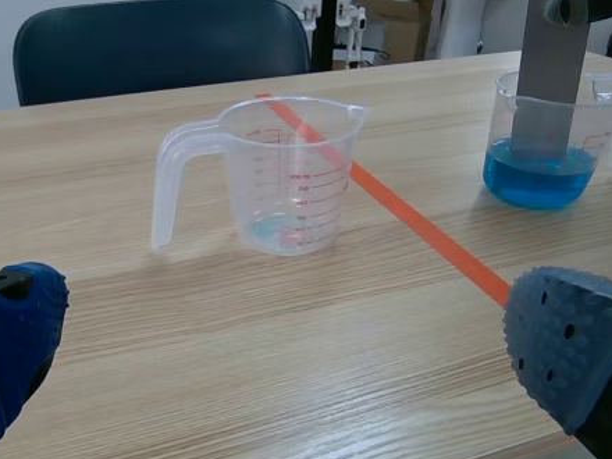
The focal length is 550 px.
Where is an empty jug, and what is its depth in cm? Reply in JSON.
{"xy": [285, 178], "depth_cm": 33.2}
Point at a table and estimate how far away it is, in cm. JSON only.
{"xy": [134, 415], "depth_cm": 26.5}
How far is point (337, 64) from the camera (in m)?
2.313
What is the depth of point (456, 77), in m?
0.727
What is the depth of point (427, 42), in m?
2.512
